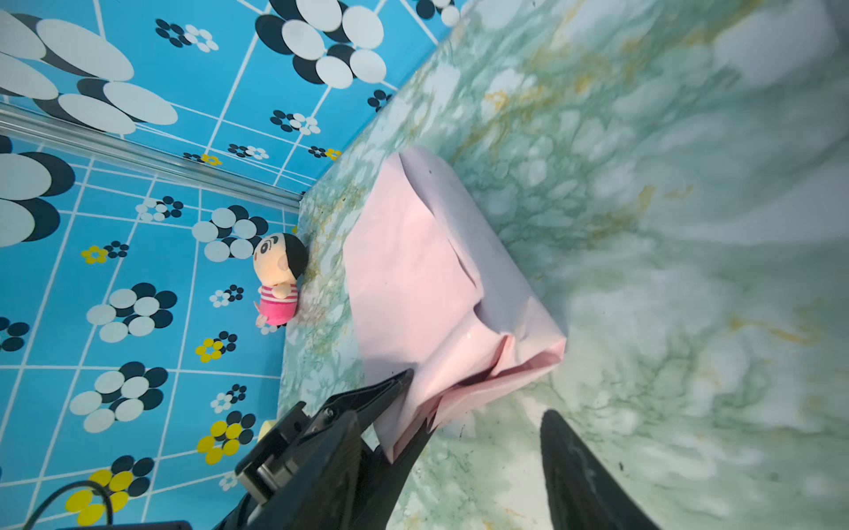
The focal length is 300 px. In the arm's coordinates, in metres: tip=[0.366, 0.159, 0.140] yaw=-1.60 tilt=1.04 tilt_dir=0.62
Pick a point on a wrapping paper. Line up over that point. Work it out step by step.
Wrapping paper: at (449, 313)
Going straight down, the gripper lands at: (596, 395)
Offset right in the picture: about -0.052 m
Offset up in the picture: about 0.044 m
Picture right, in the arm's axes = (cos(yaw), sin(yaw)) = (cos(-1.60), sin(-1.60)) = (-0.029, -1.000)
Picture up, in the arm's axes = (-sin(yaw), cos(yaw)) = (1.000, -0.029)
Move = offset right * picture right + offset up * picture up = -0.052 * (-0.029, -1.000) + 0.044 * (1.000, -0.029) = (0.046, 0.051) m
Goal = tip + move = (0.366, 0.159) + (0.046, 0.051) = (0.412, 0.210) m
Length of the move = sqrt(0.046^2 + 0.051^2) = 0.069 m
Lined up already (within 0.02 m)? 0.069 >= 0.02, so no
